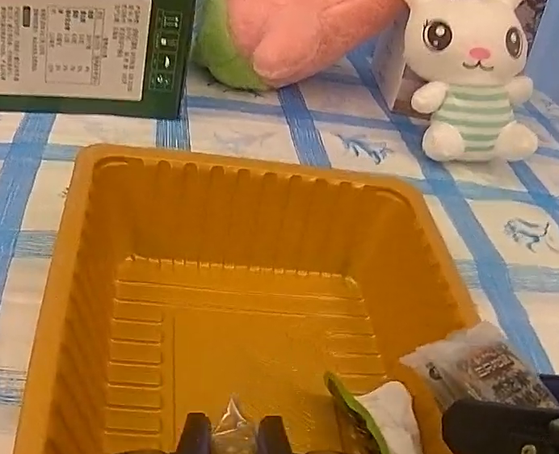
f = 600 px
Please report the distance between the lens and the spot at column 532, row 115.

Measured from the camera, the spot at column 532, row 115 is 74.6 cm away.

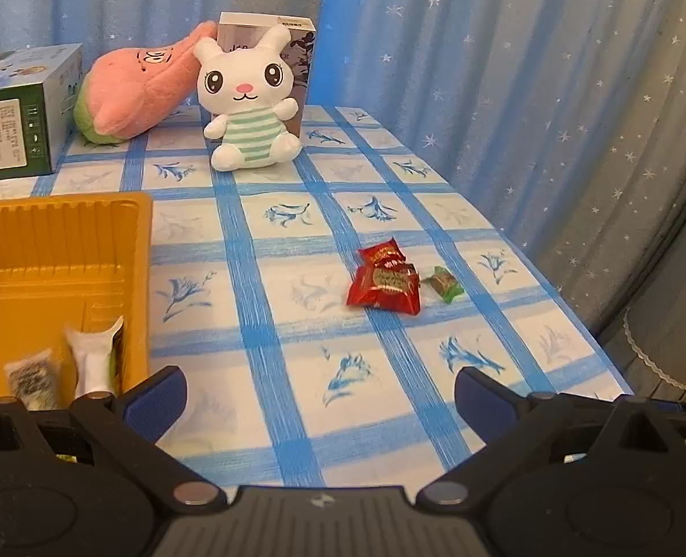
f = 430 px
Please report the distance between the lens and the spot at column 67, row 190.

Measured from the camera, the spot at column 67, row 190 is 43.3 cm away.

